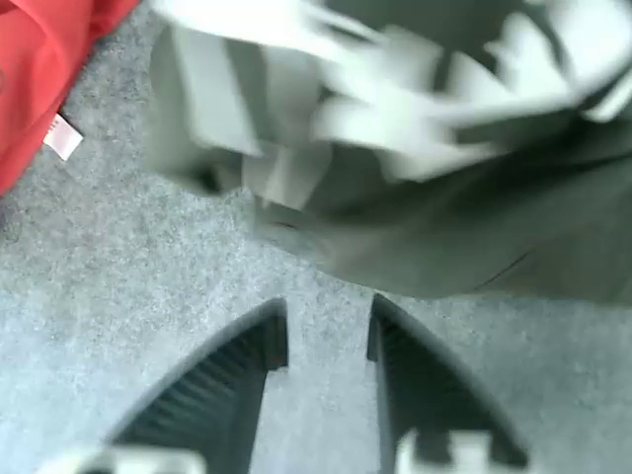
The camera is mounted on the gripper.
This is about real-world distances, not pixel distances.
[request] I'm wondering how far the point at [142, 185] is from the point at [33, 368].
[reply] ~4.5 inches.
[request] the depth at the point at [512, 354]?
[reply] ~8.2 inches.
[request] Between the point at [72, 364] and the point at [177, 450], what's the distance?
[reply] ~6.9 inches.
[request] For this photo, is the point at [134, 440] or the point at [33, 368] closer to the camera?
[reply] The point at [134, 440].
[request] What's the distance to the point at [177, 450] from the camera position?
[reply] ~3.1 inches.
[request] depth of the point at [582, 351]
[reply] ~8.1 inches.
